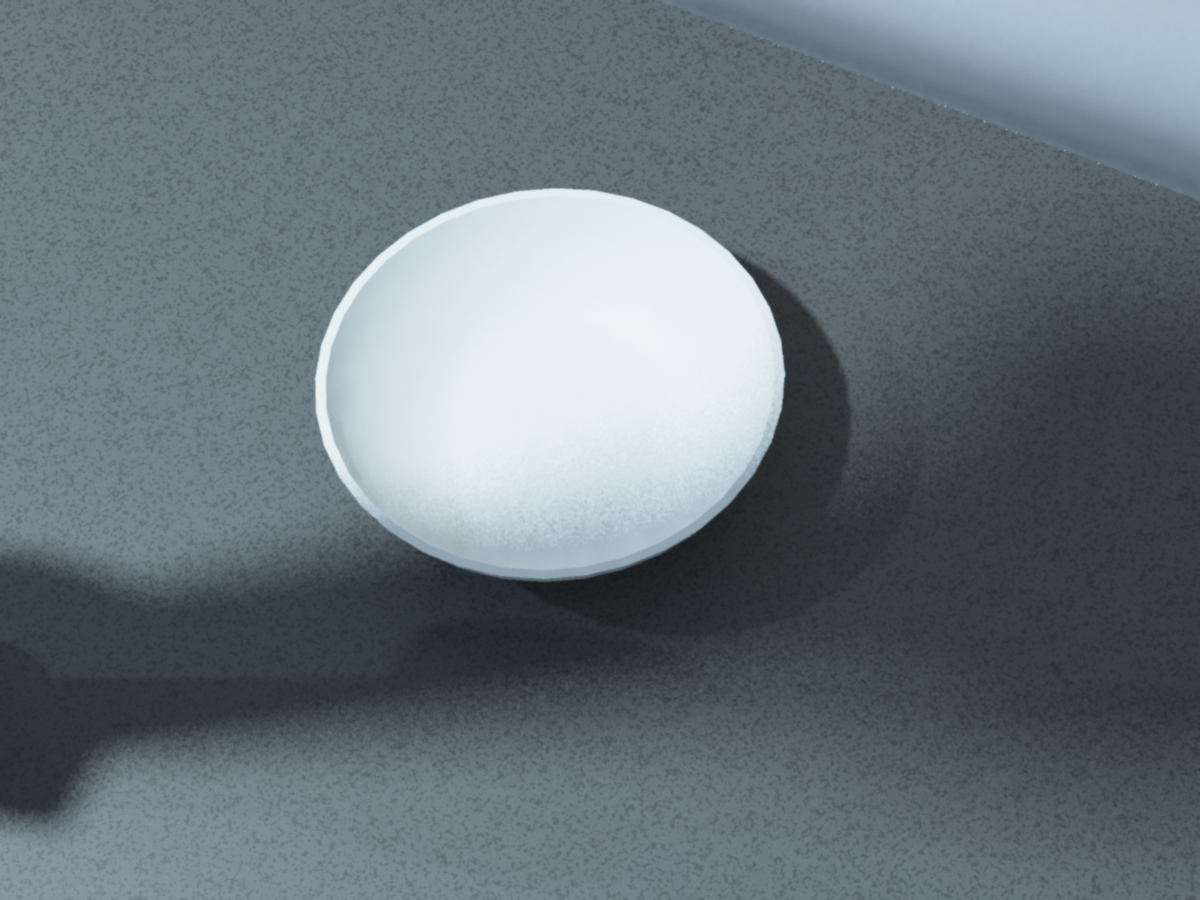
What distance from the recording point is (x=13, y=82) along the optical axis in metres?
1.136

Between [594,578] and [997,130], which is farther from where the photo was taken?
[997,130]

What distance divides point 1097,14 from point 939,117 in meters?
0.577

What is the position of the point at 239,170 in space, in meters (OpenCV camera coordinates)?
(-0.122, -0.094, 1.111)

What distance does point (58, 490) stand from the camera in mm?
1045

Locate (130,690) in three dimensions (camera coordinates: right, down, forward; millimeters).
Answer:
(-143, 73, 1004)

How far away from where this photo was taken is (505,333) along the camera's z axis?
3.490ft

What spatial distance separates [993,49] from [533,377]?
0.525 meters

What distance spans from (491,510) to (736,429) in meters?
0.081

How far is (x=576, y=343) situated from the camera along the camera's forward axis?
1.062m

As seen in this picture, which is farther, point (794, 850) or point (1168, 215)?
point (1168, 215)

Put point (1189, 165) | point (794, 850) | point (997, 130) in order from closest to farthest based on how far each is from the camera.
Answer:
point (1189, 165) → point (794, 850) → point (997, 130)

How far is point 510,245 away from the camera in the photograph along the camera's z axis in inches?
41.79

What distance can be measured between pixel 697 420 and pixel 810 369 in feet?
0.145

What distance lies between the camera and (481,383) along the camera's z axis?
105.5 centimetres

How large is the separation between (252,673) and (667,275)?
185mm

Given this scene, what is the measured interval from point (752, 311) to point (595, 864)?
0.604ft

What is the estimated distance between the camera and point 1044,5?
53.6 centimetres

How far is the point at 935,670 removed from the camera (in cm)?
99.6

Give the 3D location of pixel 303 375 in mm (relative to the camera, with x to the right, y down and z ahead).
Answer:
(-96, -24, 1065)

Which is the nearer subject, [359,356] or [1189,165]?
[1189,165]

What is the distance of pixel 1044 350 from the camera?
105.7 cm

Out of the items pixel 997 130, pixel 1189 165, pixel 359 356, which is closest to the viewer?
pixel 1189 165
